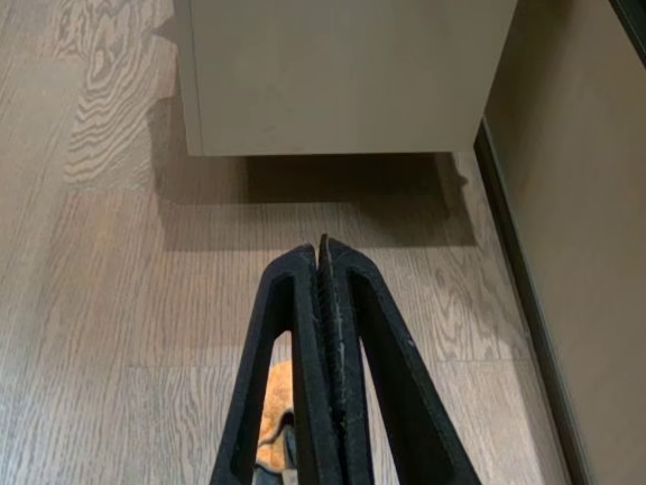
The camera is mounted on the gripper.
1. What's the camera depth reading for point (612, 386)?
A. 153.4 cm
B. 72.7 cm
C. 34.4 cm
B. 72.7 cm
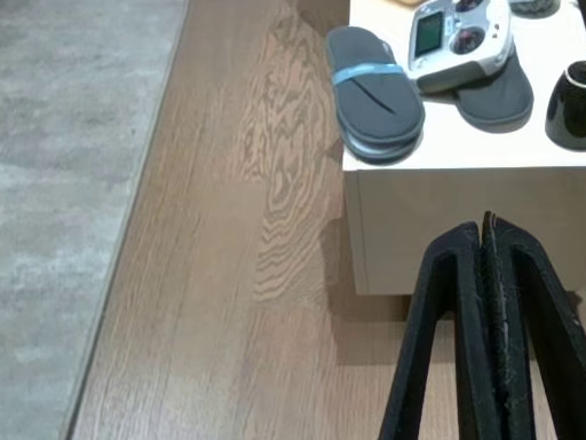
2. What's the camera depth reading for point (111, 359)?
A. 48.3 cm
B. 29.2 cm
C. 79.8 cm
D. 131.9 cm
D. 131.9 cm
